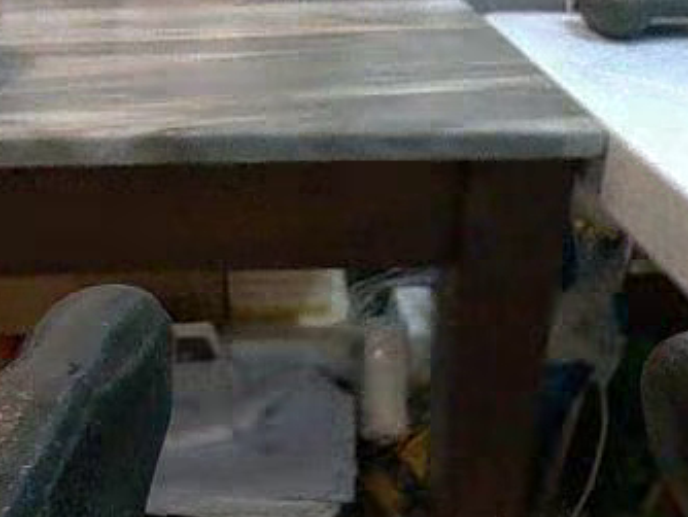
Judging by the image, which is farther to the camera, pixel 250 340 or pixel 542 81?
pixel 250 340

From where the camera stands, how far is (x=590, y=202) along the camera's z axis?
17.64 inches

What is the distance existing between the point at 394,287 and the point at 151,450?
1.01 meters

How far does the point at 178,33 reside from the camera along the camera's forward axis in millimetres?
599

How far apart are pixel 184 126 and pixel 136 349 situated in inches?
13.39

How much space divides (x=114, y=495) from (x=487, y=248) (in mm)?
404

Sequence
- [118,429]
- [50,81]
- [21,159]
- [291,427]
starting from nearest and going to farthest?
[118,429]
[21,159]
[50,81]
[291,427]

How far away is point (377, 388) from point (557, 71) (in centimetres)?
51.7

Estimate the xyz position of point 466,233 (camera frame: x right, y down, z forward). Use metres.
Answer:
(0.068, -0.014, 0.463)

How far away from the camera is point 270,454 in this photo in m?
0.86

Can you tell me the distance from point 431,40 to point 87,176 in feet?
0.92

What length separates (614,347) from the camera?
85.9cm

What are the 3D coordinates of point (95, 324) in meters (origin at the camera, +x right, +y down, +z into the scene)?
(-0.026, 0.007, 0.087)

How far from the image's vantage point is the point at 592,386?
34.23 inches

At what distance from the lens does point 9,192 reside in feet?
1.39

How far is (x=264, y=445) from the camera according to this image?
873 mm

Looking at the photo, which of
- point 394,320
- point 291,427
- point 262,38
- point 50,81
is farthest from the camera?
point 394,320

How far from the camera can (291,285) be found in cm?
102.6

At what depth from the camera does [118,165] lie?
1.369 ft

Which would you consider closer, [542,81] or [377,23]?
[542,81]

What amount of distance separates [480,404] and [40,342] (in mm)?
469

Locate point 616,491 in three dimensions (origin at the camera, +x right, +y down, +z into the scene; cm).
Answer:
(33.7, 28.8, 100.6)

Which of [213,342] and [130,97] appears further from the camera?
[213,342]
